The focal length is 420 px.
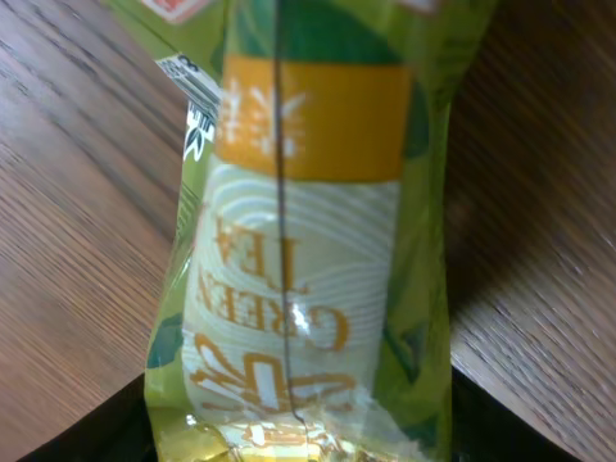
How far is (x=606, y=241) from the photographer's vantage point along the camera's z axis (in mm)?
85

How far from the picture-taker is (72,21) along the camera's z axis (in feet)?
0.29

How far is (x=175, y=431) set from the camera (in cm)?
7.1

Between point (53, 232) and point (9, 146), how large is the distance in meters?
0.02

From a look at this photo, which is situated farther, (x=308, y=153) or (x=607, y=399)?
(x=607, y=399)

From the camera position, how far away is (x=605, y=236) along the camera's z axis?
8.5 cm

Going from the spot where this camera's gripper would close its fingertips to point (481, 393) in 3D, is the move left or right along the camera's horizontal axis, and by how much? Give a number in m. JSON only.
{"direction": "right", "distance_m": 0.034}

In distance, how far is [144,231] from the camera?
10.6cm

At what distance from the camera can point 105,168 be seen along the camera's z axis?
101 mm

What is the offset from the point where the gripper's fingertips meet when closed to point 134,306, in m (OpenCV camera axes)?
(-0.047, -0.013, 0.021)

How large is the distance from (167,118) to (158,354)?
0.05m

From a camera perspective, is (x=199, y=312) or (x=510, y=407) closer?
(x=199, y=312)

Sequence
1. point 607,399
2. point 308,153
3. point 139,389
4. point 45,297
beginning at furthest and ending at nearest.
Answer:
point 45,297
point 607,399
point 139,389
point 308,153

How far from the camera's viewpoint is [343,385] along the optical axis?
0.06 m

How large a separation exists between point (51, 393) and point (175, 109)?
0.11 meters

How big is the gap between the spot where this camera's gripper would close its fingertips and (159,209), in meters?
0.05

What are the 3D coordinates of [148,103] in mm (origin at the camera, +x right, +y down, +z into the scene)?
(-36, -29, 92)

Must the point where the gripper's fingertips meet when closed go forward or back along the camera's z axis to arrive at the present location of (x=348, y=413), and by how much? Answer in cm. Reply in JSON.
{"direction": "back", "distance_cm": 2.9}

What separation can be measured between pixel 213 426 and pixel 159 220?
0.175 ft

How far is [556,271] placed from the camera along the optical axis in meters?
0.09

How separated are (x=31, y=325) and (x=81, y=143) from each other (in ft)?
0.21

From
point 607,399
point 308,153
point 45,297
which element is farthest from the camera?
point 45,297

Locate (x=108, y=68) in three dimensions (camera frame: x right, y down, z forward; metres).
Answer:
(-0.044, -0.036, 0.091)

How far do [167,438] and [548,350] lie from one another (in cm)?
8.4

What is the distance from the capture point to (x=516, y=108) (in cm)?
7.9

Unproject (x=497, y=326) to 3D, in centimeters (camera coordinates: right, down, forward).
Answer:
(4.4, 2.2, 9.7)

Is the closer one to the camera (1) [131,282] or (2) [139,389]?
(2) [139,389]
